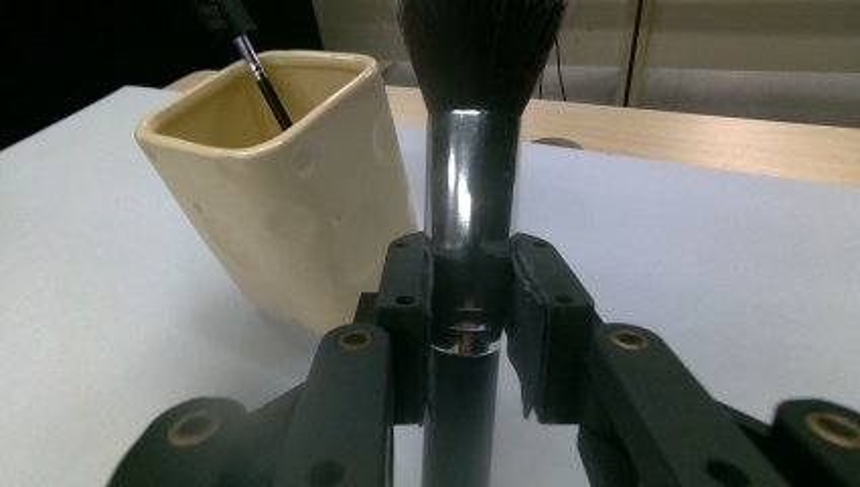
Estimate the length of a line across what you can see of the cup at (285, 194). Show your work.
True span: about 9.9 cm
Endpoints: (209, 245), (393, 123)
Apparent span = sqrt((393 - 209)^2 + (245 - 123)^2) = 221 px
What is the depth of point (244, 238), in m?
0.176
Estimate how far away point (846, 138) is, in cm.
29.5
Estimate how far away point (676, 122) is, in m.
0.338
